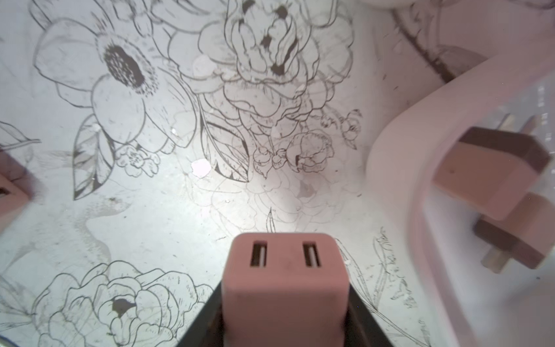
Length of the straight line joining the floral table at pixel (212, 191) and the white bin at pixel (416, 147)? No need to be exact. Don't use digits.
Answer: Twelve centimetres
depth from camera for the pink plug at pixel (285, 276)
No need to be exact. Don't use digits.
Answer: Seven centimetres
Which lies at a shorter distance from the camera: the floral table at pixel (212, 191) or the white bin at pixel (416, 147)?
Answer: The white bin
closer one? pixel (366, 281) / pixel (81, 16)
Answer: Pixel (81, 16)
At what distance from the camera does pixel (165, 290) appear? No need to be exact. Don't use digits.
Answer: Seventeen centimetres
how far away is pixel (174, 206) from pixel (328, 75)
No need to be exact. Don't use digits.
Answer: Thirteen centimetres
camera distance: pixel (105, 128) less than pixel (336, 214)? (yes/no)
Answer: Yes
